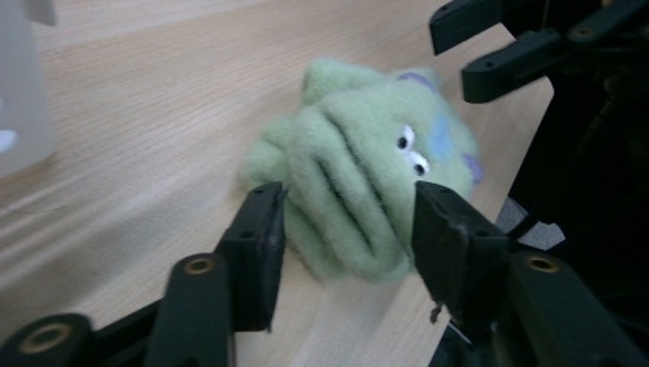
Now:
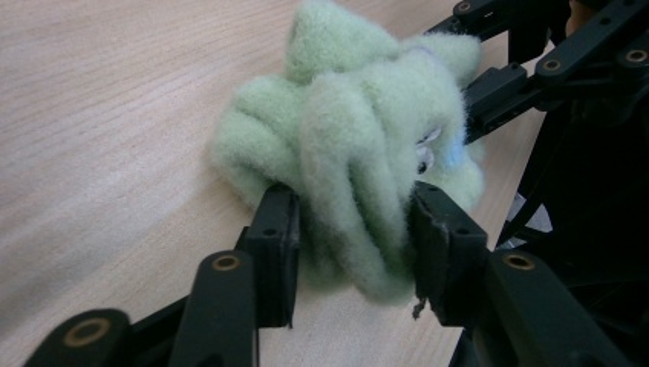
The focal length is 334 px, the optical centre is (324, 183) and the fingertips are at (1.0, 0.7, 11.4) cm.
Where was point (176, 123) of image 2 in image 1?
[213, 141]
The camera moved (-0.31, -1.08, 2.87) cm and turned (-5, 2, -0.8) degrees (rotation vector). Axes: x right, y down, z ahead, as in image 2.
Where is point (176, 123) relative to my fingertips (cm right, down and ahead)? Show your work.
Same point in image 1: (213, 141)
Lens distortion: small
With the camera's turn undone = (213, 141) rotated by (5, -2, 0.8) degrees = (199, 109)
Disparity in x = 199 - 176 = 23 px
Pixels from centre = 199 - 324 = -125 px
Depth = (focal length * move right - pixels from centre * move ahead) / disparity = (334 * (-0.31) - (-125) * 2.87) / 23 = (-103.54 - (-358.75)) / 23 = 255.21 / 23 = 11.1 cm
Right of the camera = (x - centre x) * depth / focal length = (176 - 324) * 11.1 / 334 = -4.9 cm
Down from the camera = (y - centre y) * depth / focal length = (123 - 183) * 11.1 / 334 = -2.0 cm
Offset = (right, down, depth) - fingertips = (-4.9, -2.0, 11.1) - (1.0, 0.7, 11.4) = (-5.9, -2.7, -0.3) cm
Between the fingers? no
